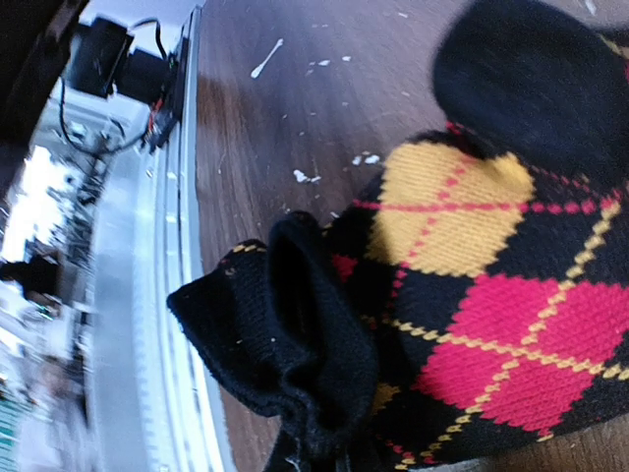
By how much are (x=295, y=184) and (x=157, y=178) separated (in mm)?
229

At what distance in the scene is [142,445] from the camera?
22.6 centimetres

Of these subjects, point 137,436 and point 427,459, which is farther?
point 137,436

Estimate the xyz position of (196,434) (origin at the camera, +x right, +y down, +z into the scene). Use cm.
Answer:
(-7.2, 11.8, 16.4)

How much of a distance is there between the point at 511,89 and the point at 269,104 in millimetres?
139

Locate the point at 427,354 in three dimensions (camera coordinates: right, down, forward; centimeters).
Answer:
(2.5, 2.8, 7.3)

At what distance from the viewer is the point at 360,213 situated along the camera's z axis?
0.091 meters

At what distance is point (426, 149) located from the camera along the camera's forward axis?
0.073 metres

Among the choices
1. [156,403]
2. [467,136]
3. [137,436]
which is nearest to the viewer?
[467,136]

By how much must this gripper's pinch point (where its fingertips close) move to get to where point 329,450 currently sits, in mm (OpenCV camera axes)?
(1, -7, -29)

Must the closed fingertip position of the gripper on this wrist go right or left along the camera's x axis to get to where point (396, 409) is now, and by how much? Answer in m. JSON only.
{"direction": "right", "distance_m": 0.018}

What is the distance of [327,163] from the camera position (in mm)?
129

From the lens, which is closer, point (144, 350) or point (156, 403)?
point (156, 403)

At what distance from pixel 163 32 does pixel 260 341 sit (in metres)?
0.625

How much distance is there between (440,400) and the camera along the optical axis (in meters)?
0.068

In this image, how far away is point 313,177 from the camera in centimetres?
13.4

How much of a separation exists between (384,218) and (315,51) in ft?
0.377

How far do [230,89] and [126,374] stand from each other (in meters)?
0.291

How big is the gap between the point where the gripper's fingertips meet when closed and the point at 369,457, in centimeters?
3.3

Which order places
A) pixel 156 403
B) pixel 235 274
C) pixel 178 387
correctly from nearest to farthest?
pixel 235 274 < pixel 178 387 < pixel 156 403

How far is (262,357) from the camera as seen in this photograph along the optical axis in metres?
0.088

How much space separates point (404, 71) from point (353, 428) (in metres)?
0.114

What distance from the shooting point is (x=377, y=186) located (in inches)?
3.40

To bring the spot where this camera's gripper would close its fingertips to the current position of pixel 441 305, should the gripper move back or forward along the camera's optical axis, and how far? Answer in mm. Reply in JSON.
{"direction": "back", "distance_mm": 21}

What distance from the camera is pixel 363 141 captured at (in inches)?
4.62

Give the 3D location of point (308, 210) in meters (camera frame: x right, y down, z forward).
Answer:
(-0.004, -0.009, 0.131)

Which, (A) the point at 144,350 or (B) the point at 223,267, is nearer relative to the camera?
(B) the point at 223,267
